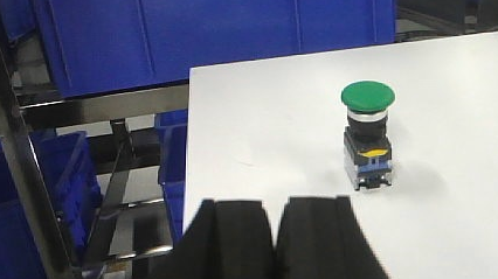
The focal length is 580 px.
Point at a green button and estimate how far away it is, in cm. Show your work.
Location: (361, 96)
Opposite edges: (341, 96), (394, 96)
Span in the image = 394 - 341 = 53 px
Real span: about 3.7 cm
Depth = focal length * real span / span in the image = 580 * 3.7 / 53 = 40.5 cm
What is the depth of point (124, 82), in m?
0.733
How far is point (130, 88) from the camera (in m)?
0.744
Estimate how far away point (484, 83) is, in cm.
54.4
